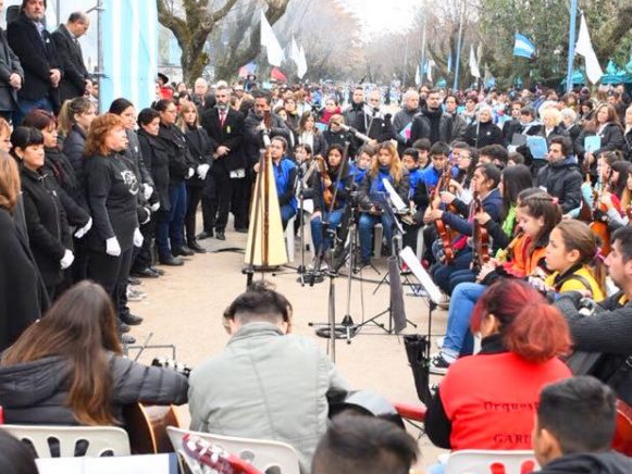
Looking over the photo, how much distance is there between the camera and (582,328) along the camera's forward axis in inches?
186

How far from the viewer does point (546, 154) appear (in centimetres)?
1233

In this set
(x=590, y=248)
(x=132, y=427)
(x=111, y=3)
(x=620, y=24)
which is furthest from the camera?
(x=620, y=24)

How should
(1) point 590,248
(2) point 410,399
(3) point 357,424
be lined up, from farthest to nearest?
(2) point 410,399
(1) point 590,248
(3) point 357,424

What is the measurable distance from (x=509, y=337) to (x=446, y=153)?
26.2ft

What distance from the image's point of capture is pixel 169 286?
10660mm

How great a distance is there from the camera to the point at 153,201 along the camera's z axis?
10354 millimetres

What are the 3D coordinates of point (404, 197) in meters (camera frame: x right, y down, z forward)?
(1.00, -0.45, 11.58)

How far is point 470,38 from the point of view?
5973 cm

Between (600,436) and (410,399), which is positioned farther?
(410,399)

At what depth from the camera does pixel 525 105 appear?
19604 mm

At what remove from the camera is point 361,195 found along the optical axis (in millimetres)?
10363

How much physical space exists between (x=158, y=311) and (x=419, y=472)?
6526 mm

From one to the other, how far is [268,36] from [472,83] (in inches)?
1632

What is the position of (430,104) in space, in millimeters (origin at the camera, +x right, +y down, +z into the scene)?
(1769, -2051, 15760)

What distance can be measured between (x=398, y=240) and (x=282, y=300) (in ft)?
23.0

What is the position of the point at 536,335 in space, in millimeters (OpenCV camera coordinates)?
(829, 370, 3826)

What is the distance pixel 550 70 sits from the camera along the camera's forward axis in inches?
1559

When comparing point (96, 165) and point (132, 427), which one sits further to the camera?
point (96, 165)

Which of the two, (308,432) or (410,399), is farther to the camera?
(410,399)

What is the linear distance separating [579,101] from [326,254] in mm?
12620

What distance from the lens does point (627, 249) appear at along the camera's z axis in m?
5.16

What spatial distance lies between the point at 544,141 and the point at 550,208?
609 centimetres
